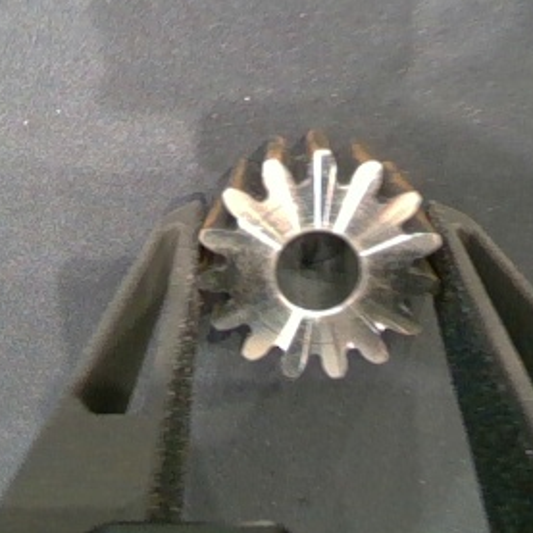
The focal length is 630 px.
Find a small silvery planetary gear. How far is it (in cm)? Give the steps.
Position in the image: (316, 276)
Edge pixels: (278, 347), (366, 158)
Size in the image = sqrt((366 - 278)^2 + (347 - 158)^2) = 208 px
True size: about 3.6 cm
Distance from the camera = focal length * true size / size in the image = 630 * 3.6 / 208 = 10.9 cm
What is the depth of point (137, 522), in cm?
6.4
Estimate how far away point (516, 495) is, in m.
0.077
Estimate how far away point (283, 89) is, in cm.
12.2
